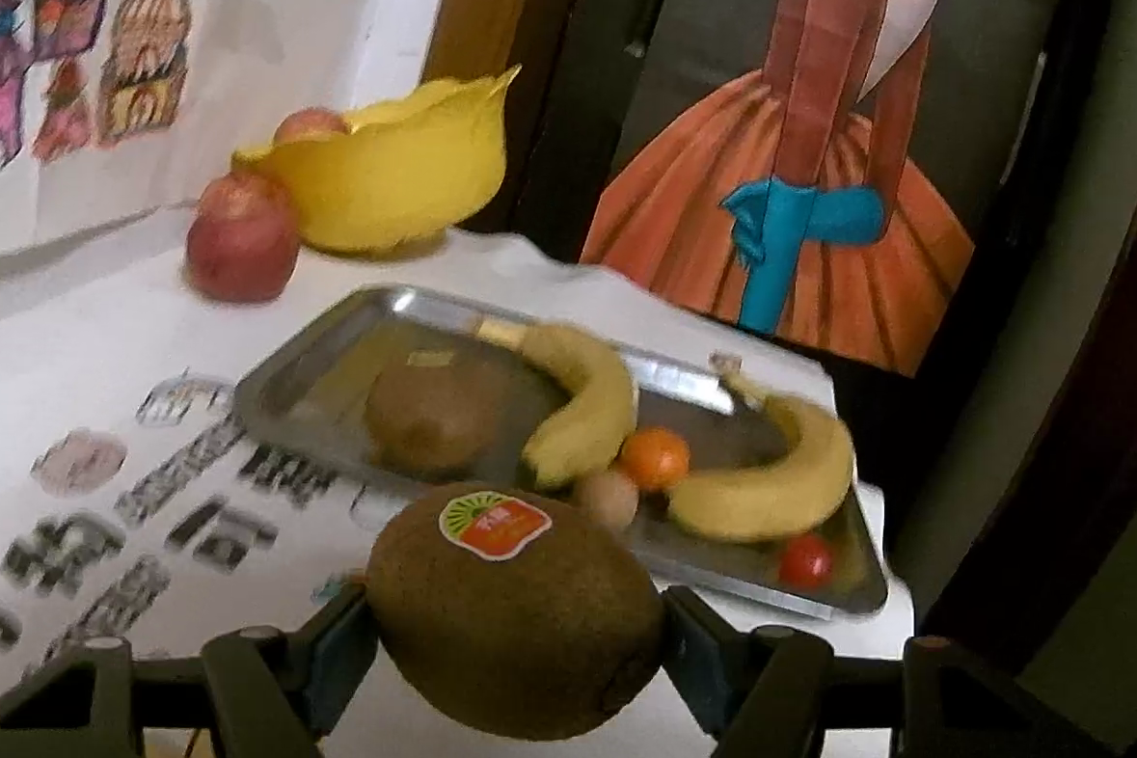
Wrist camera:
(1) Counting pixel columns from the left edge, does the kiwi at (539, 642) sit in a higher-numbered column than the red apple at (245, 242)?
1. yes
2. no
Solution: 1.
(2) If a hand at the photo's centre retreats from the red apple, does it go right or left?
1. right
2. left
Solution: 1.
